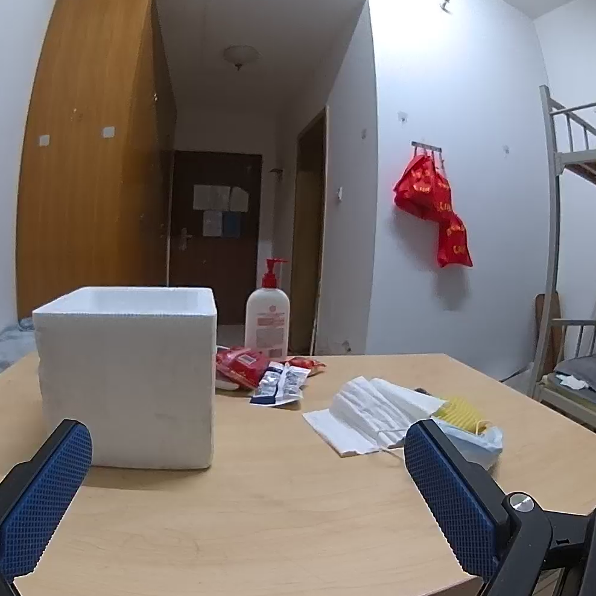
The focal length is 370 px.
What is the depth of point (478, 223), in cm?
183.4
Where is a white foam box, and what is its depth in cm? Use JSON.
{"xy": [125, 355], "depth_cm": 31.8}
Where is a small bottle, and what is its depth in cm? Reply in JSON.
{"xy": [266, 309], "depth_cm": 65.4}
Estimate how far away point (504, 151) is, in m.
1.777
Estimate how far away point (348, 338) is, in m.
2.101
